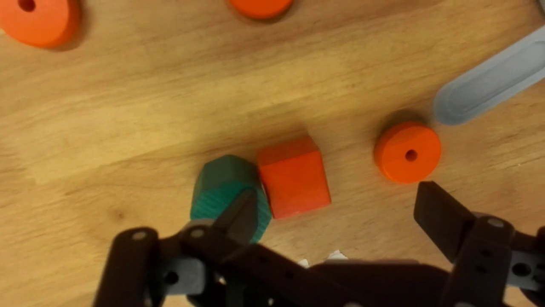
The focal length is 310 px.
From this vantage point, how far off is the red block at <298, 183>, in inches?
That's 6.2 inches.

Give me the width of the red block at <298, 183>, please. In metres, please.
It's about 0.031 metres across.

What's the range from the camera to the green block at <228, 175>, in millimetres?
Maybe 154 millimetres.

